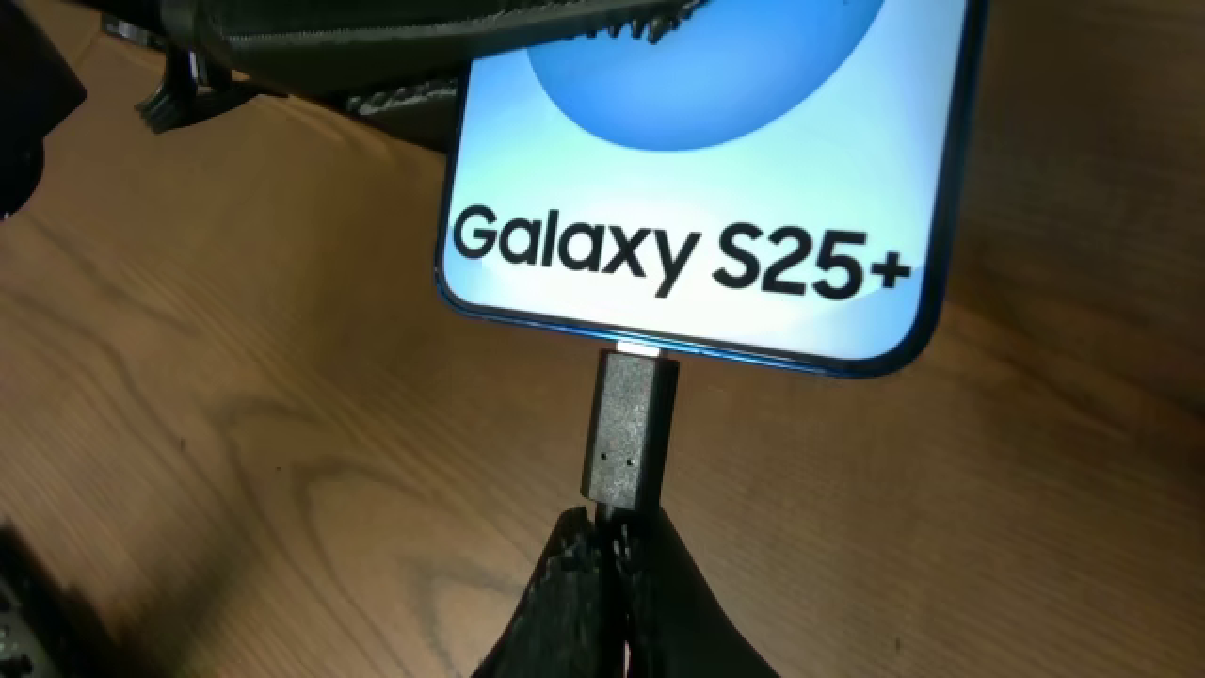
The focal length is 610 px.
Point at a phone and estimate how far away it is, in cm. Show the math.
Location: (701, 198)
Endpoints: (459, 123), (957, 194)
Apparent span = √((957 − 459)² + (194 − 123)²) = 503 px
Physical span ≈ 7.0 cm
Distance = focal length × physical span ÷ apparent span = 610 × 7.0 ÷ 503 = 8.5 cm
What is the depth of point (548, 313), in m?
0.09
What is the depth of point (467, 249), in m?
0.10
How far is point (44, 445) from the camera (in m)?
0.49
